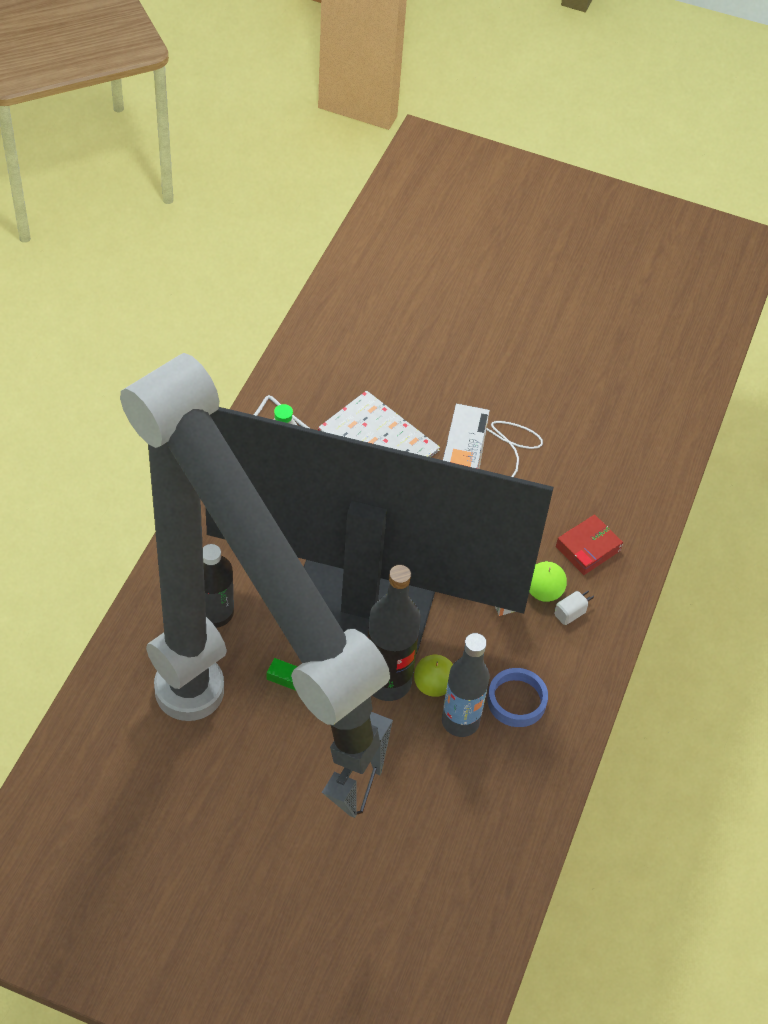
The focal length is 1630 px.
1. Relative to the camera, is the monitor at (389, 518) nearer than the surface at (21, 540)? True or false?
true
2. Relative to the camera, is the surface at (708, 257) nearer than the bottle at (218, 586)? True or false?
false
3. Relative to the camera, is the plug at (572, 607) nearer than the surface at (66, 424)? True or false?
true
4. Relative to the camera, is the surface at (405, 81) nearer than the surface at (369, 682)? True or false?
false
